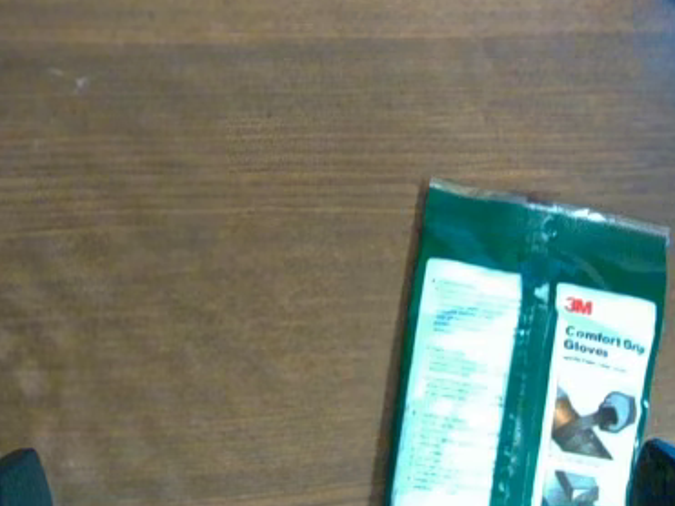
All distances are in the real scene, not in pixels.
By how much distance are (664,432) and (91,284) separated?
321 mm

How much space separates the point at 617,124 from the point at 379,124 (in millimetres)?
143

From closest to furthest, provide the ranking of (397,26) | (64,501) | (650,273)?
(64,501)
(650,273)
(397,26)

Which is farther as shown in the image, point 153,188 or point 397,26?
point 397,26

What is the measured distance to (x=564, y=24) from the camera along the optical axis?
35.7cm

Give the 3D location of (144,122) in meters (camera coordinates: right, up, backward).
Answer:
(-0.106, 0.071, -0.327)

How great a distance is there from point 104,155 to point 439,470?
242 mm

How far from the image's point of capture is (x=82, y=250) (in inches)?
12.32

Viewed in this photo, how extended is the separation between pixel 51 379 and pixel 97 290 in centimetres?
5.0

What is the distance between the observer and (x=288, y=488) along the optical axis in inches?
11.80

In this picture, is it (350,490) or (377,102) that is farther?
(377,102)

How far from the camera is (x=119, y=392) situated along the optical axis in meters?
0.302

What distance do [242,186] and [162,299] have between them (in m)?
0.074

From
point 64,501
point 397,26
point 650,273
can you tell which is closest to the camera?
point 64,501

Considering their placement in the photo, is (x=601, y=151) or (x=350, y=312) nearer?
(x=350, y=312)

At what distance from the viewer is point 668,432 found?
0.320 metres

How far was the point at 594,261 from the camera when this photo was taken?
0.322m

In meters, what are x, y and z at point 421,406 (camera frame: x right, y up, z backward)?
(0.043, -0.079, -0.301)

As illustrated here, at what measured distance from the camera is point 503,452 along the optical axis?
296mm

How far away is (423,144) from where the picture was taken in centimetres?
33.7

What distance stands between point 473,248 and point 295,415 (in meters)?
0.130

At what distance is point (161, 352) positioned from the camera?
0.307 meters

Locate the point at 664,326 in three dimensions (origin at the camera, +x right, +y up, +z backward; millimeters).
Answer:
(186, -42, -330)
